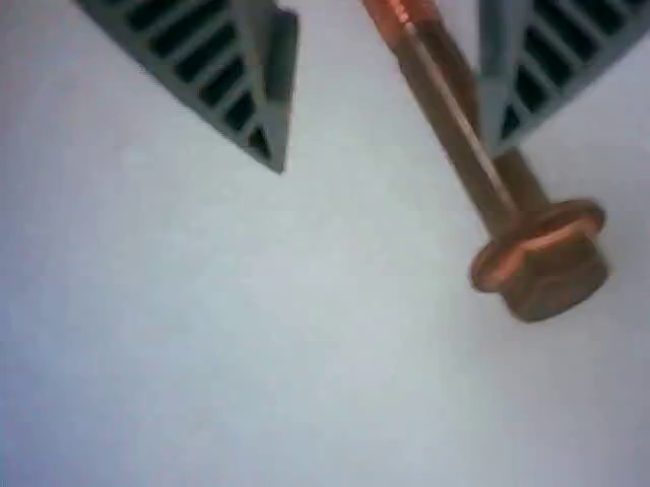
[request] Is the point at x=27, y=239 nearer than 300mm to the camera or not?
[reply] yes
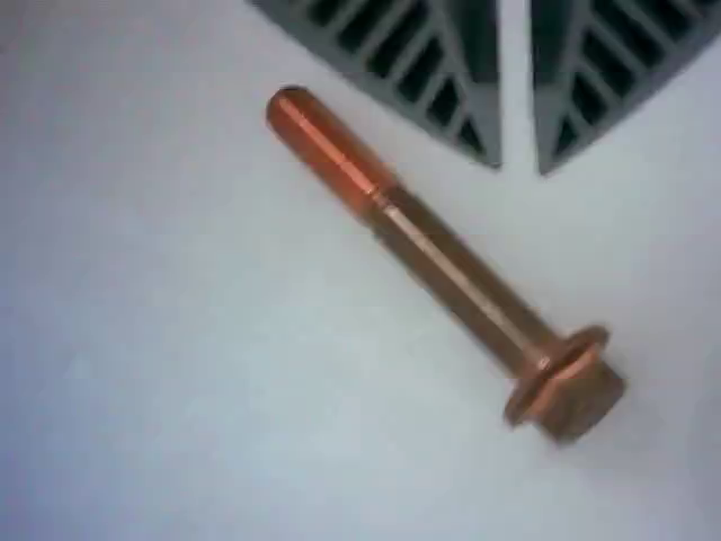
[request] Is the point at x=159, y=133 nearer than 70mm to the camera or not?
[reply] no
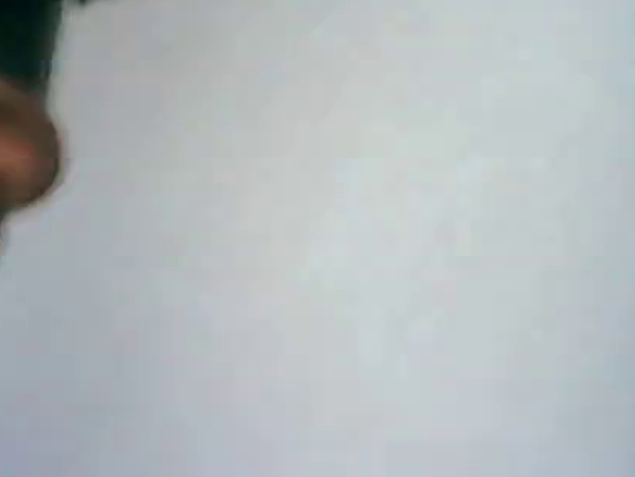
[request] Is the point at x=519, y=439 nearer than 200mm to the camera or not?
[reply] no
